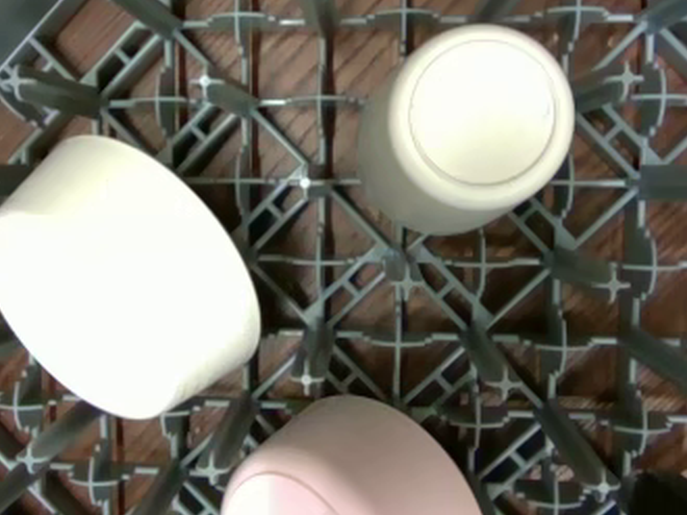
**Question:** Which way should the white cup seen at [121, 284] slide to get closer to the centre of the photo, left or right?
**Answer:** right

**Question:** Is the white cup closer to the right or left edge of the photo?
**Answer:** left

